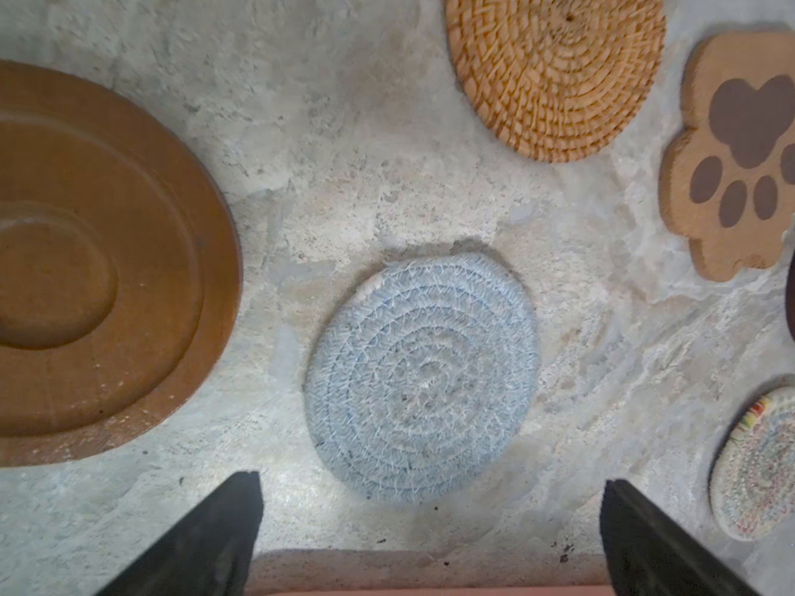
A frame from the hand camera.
The axial distance from the jaws to the grey-blue crochet coaster seen at <422, 380> is 6.9cm.
To bring the tool in line with the brown coaster seen at <62, 274>, nudge it left.
The side-to-side move that centers the gripper on the tan paw-shaped coaster seen at <741, 165> is 16.9cm right.
In the end effector frame, the vertical misalignment between the approach axis and the tan paw-shaped coaster seen at <741, 165> is 3.6cm up.
The TCP must translate sideways to align with the grey-blue crochet coaster seen at <422, 380>, by 0.3cm left.
